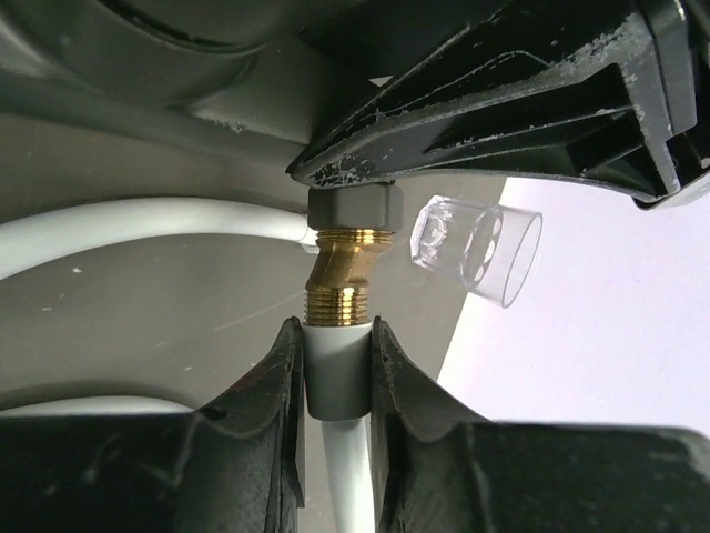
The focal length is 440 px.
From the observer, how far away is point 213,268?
20.3 cm

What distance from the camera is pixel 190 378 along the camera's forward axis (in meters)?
0.21

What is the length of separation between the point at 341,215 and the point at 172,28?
0.07m

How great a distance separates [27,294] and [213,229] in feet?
0.22

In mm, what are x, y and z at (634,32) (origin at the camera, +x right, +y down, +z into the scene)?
(45, -38, 69)

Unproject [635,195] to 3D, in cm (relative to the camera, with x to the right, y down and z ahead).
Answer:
(9.0, -2.4, 13.8)

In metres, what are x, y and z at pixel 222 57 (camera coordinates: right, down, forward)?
(-0.024, -0.039, 0.079)

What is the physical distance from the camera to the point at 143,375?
190 millimetres

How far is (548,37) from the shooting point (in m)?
0.08

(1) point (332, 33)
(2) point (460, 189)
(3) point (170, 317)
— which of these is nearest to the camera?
(1) point (332, 33)

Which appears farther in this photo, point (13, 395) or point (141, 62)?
point (13, 395)

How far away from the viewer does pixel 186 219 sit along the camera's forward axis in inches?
6.50

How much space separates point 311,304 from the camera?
0.13 metres

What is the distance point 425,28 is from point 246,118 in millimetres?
61

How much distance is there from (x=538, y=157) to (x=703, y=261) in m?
0.51

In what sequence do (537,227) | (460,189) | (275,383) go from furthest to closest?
(460,189) > (537,227) > (275,383)

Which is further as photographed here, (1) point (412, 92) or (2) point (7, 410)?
(2) point (7, 410)

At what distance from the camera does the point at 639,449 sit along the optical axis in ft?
0.11

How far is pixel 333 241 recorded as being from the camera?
130 millimetres

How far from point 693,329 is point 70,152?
61.6cm

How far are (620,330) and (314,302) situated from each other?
1.763ft

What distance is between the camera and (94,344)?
6.54 inches

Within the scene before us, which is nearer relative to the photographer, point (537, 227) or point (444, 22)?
point (444, 22)
